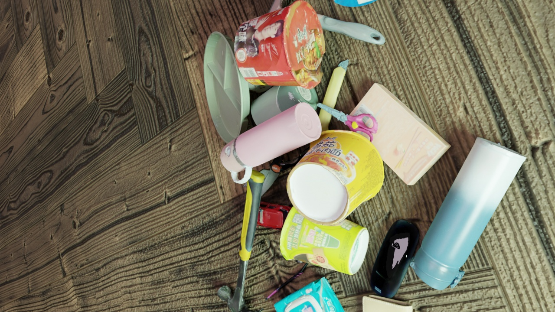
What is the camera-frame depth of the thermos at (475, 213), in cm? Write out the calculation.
Edges: (504, 146), (428, 285)
True span parallel to the image plane ≈ 22.1 cm
Span in the image = √((504 − 428)² + (285 − 146)²) = 158 px
Focal length ≈ 400 px
Depth = focal length × true span ÷ span in the image = 400 × 22.1 ÷ 158 = 55.9 cm
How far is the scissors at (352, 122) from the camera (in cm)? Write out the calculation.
Edges: (319, 103), (375, 133)
True span parallel to the image plane ≈ 10.8 cm
Span in the image = √((375 − 319)² + (133 − 103)²) = 64 px
Depth = focal length × true span ÷ span in the image = 400 × 10.8 ÷ 64 = 67.5 cm
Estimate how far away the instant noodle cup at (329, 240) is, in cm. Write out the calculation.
Edges: (281, 230), (367, 250)
True span parallel to the image plane ≈ 15.0 cm
Span in the image = √((367 − 281)² + (250 − 230)²) = 88 px
Depth = focal length × true span ÷ span in the image = 400 × 15.0 ÷ 88 = 68.2 cm
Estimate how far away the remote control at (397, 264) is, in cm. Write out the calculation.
Edges: (409, 221), (377, 294)
True span parallel to the image plane ≈ 12.9 cm
Span in the image = √((409 − 377)² + (294 − 221)²) = 80 px
Depth = focal length × true span ÷ span in the image = 400 × 12.9 ÷ 80 = 64.5 cm
